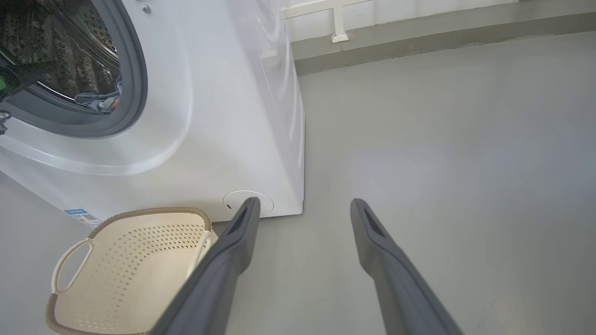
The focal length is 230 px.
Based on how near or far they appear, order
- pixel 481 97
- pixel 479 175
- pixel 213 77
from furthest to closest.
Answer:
pixel 481 97, pixel 479 175, pixel 213 77

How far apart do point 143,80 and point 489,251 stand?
619 mm

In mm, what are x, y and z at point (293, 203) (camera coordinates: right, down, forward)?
(-7, 77, 480)

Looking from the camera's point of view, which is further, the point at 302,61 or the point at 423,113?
the point at 302,61

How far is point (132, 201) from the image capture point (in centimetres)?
48.7

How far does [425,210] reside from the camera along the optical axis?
1.545 ft

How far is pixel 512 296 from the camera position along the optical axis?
341 mm

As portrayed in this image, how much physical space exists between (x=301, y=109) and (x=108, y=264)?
59.0cm

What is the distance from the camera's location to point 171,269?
51.7 centimetres

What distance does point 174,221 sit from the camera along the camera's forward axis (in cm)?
46.7

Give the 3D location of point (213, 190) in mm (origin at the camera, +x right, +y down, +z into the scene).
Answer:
(-165, 48, 451)

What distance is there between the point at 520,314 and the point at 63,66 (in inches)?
35.96

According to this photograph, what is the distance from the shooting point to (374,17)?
98.6 centimetres

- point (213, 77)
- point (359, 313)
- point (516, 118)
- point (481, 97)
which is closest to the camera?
point (213, 77)

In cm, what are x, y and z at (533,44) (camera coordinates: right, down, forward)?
(87.1, -45.0, 78.5)

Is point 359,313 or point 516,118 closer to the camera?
point 359,313

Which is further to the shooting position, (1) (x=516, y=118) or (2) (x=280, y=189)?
(1) (x=516, y=118)

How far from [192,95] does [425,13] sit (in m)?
1.13

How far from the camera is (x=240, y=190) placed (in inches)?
17.63

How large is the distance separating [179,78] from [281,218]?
0.36 meters

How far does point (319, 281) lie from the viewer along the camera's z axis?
42.5cm

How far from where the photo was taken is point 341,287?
40.9 centimetres

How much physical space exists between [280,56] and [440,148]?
1.466 feet
